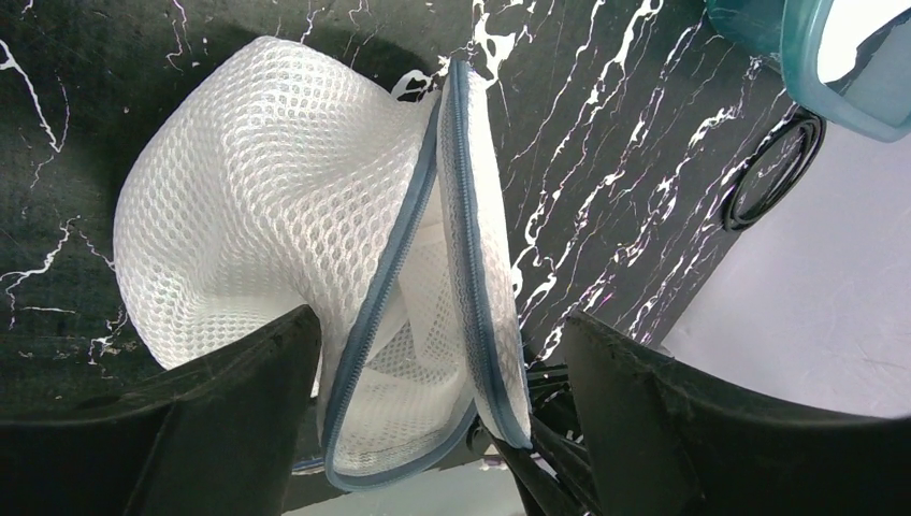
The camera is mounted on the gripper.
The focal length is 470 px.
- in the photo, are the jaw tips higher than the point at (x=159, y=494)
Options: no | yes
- yes
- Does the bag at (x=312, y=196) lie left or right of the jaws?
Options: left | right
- left
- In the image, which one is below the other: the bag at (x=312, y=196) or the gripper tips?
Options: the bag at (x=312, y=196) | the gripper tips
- the gripper tips
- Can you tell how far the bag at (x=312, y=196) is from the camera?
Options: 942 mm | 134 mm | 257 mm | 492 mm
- 134 mm
